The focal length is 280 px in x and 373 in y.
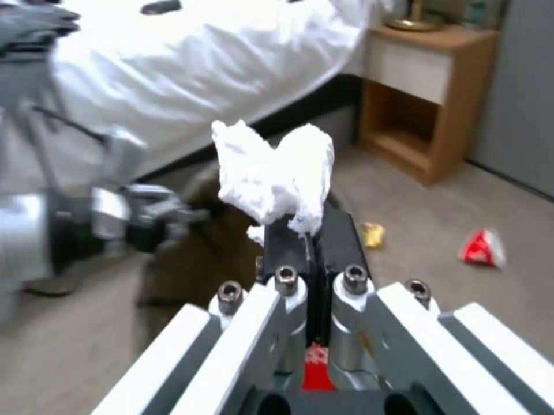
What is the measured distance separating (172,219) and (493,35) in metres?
1.32

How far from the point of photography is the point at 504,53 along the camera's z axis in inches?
42.91

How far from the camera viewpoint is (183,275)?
1.066 ft

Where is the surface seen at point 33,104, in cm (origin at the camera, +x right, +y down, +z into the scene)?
(-55.7, -17.6, 62.6)

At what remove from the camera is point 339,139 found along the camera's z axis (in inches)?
53.25

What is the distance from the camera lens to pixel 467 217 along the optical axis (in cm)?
103.7

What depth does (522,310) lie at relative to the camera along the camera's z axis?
2.527ft

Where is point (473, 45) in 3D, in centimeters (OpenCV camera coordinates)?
(70.5, -44.0, 100.0)

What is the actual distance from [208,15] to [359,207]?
73.8 centimetres

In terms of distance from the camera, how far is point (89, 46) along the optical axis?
2.225 ft

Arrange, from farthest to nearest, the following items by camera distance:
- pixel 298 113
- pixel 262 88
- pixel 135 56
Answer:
pixel 298 113 → pixel 262 88 → pixel 135 56

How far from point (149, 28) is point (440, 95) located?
38.98 inches

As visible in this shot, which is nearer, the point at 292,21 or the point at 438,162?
the point at 292,21

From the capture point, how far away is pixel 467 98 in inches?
43.58

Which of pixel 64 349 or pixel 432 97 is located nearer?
pixel 64 349

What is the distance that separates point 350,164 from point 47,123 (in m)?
1.12

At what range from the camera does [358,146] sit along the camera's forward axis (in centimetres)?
143.5
